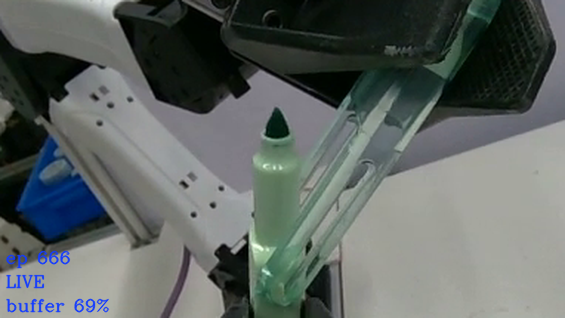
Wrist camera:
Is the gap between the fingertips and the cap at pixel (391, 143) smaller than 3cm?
no

